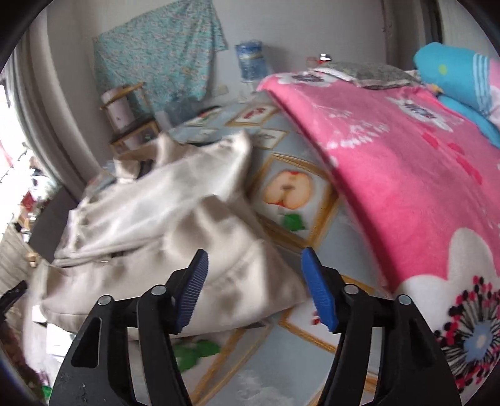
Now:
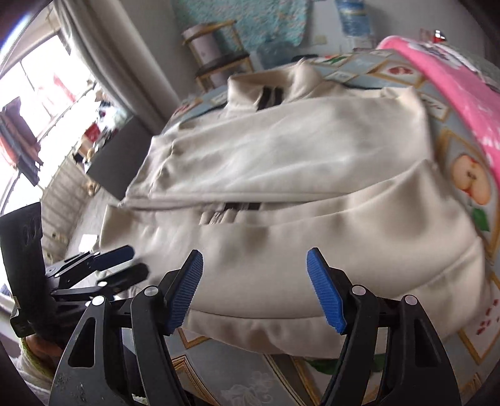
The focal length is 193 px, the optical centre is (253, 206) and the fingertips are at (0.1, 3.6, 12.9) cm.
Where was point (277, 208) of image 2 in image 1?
[133, 252]
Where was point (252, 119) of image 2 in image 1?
[126, 191]
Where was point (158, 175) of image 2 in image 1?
[74, 240]
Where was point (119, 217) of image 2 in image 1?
[53, 273]
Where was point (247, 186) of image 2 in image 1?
[118, 241]
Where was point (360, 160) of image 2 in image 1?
[175, 210]
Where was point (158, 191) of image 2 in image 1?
[75, 252]
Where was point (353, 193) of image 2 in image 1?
[165, 234]
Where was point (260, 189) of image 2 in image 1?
[124, 241]
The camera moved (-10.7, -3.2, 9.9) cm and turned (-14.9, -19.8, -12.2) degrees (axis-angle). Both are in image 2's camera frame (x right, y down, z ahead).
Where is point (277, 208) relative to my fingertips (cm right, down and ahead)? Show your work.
Match in image 1: (133, 252)
Lens distortion: too large to triangulate
Depth by eye: about 17.7 cm
Right of the camera = (x - centre x) * depth / focal length = (277 - 253) * 17.7 / 193 = 2.2 cm
Down from the camera = (y - centre y) * depth / focal length = (208 - 206) * 17.7 / 193 = 0.2 cm
From the fingertips = (right, down, depth) - fingertips = (2.2, 0.2, 17.7) - (0.1, 3.6, 12.9) = (2.1, -3.4, 4.8) cm
Between the fingers? no
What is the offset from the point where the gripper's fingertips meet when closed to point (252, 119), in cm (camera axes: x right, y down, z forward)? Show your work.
Match in image 1: (126, 191)
Lens distortion: too large to triangulate
Depth by eye: about 26.4 cm
Right of the camera: about -0.2 cm
Down from the camera: about -13.0 cm
From the fingertips = (right, down, depth) - fingertips = (-0.2, -13.0, 26.4) - (0.1, 3.6, 12.9) = (-0.3, -16.6, 13.5) cm
Between the fingers? no
